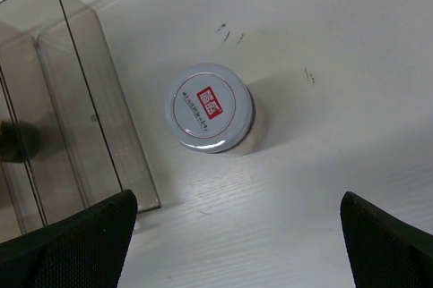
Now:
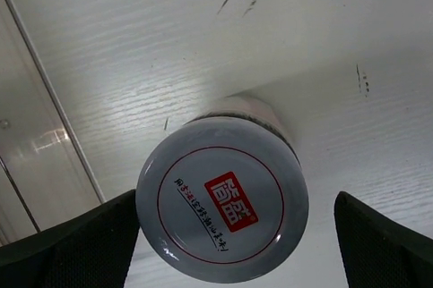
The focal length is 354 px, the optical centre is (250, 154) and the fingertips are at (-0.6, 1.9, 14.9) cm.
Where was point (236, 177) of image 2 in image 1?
[211, 89]
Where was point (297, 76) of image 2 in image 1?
[268, 77]
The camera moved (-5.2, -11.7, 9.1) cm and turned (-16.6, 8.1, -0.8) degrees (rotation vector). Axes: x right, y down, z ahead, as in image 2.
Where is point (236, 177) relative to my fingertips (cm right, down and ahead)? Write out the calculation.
Same point in image 1: (211, 89)
Lens distortion: small
Corrected for the turn = (211, 89) rotated by (16.6, -8.1, 0.8) degrees = (154, -31)
Disparity in y = -31 − 177 = -208 px
Pixels from centre = -31 − 154 = -185 px
Depth = (focal length × move down − pixels from centre × move ahead) ÷ disparity = (354 × (-11.7) − (-185) × 9.1) ÷ (-208) = (-4141.8 − (-1683.5)) ÷ (-208) = -2458.3 ÷ (-208) = 11.8 cm
Right of the camera = (x − centre x) × depth ÷ focal length = (236 − 250) × 11.8 ÷ 354 = -0.5 cm
Down from the camera = (y − centre y) × depth ÷ focal length = (177 − 154) × 11.8 ÷ 354 = 0.8 cm
Offset = (right, down, depth) − fingertips = (-0.5, 0.8, 11.8) − (-0.6, 1.9, 14.9) = (0.1, -1.1, -3.1) cm
Between the fingers? no
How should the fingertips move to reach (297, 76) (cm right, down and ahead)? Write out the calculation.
Same point in image 1: (268, 77)
Lens distortion: small
Corrected for the turn = (268, 77) rotated by (16.6, -8.1, 0.8) degrees = (219, -42)
Disparity in y = -42 − 76 = -118 px
Pixels from centre = -42 − 154 = -196 px
Depth = (focal length × move down − pixels from centre × move ahead) ÷ disparity = (354 × (-11.7) − (-196) × 9.1) ÷ (-118) = (-4141.8 − (-1783.6)) ÷ (-118) = -2358.2 ÷ (-118) = 20.0 cm
Right of the camera = (x − centre x) × depth ÷ focal length = (297 − 250) × 20.0 ÷ 354 = 2.7 cm
Down from the camera = (y − centre y) × depth ÷ focal length = (76 − 154) × 20.0 ÷ 354 = -4.4 cm
Offset = (right, down, depth) − fingertips = (2.7, -4.4, 20.0) − (-0.6, 1.9, 14.9) = (3.3, -6.3, 5.1) cm
Between the fingers? no
